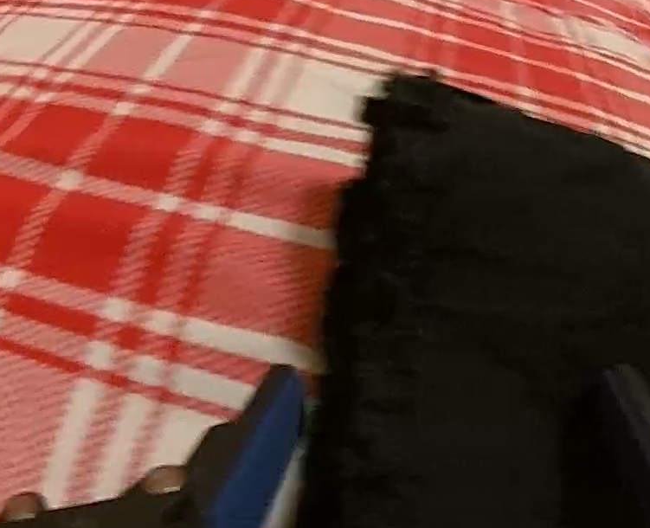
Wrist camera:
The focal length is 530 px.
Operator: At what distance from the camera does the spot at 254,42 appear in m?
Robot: 0.231
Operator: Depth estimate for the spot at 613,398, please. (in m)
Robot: 0.088
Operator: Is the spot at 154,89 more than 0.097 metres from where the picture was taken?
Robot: Yes.
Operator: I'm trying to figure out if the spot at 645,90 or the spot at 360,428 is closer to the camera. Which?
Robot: spot at 360,428
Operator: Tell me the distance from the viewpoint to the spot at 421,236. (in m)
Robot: 0.111
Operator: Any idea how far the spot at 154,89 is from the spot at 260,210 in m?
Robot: 0.080
